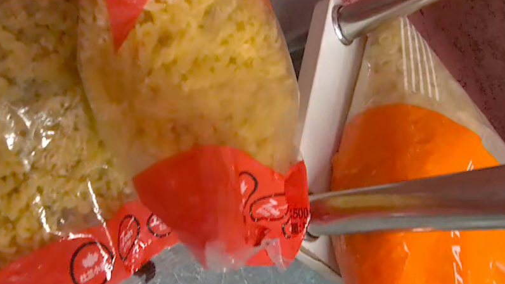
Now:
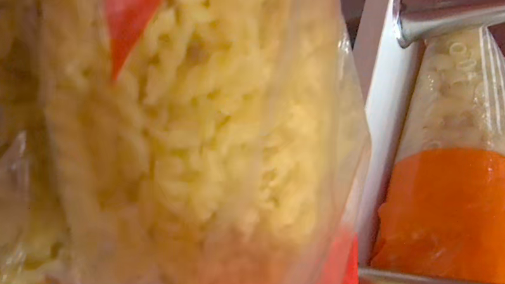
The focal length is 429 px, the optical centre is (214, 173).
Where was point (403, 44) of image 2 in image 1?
[345, 42]
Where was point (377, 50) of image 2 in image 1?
[320, 47]
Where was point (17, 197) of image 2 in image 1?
[78, 135]
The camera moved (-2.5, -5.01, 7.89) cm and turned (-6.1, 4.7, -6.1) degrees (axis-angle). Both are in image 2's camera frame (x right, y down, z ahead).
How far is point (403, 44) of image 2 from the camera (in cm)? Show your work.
Match in image 1: (345, 42)
Lens distortion: small, but non-square pixels can throw off triangulation
Depth ≈ 25.4 cm
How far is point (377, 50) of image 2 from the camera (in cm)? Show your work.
Match in image 1: (320, 47)
Lens distortion: small, but non-square pixels can throw off triangulation
Depth ≈ 23.2 cm
